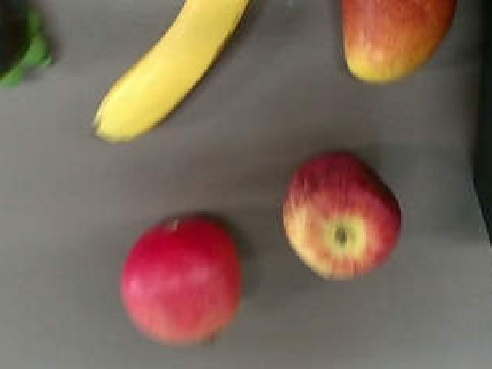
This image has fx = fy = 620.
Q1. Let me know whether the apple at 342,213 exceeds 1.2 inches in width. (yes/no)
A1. Yes

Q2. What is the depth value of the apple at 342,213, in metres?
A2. I'd say 0.355 metres.

